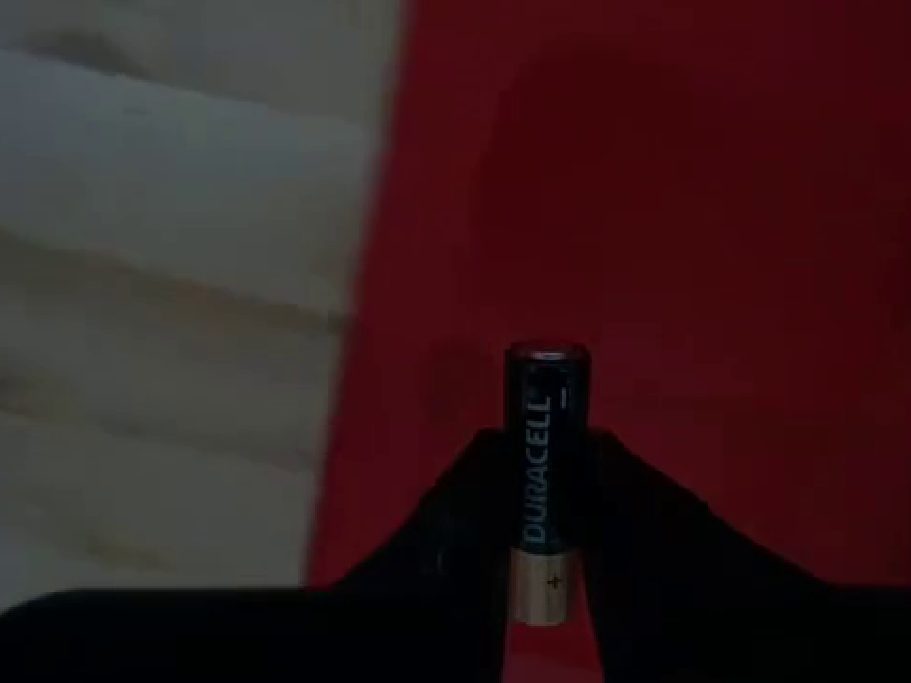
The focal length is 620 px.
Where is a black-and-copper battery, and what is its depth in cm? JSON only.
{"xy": [545, 363], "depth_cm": 9.2}
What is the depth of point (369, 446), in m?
0.164
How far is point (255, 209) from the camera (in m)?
0.142
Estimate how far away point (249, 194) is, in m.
0.141
